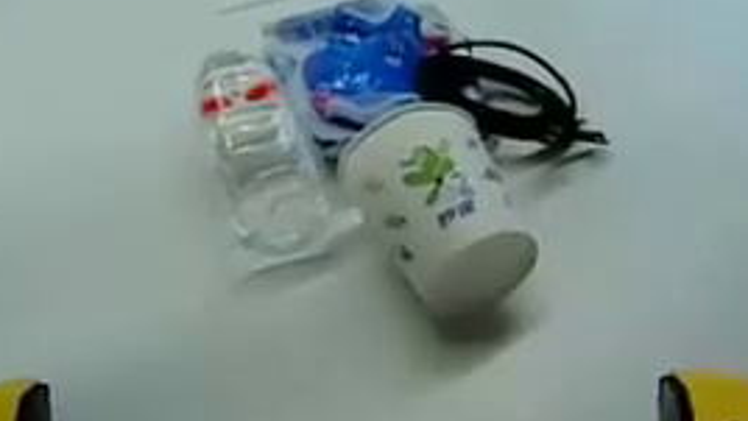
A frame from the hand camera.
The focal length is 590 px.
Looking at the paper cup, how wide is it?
5.7 cm
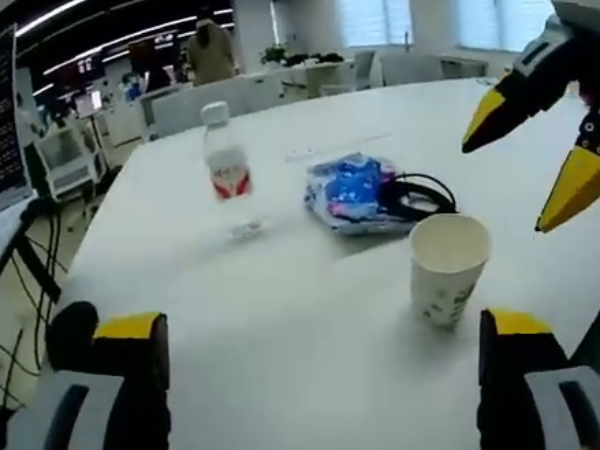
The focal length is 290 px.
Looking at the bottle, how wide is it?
4.8 cm
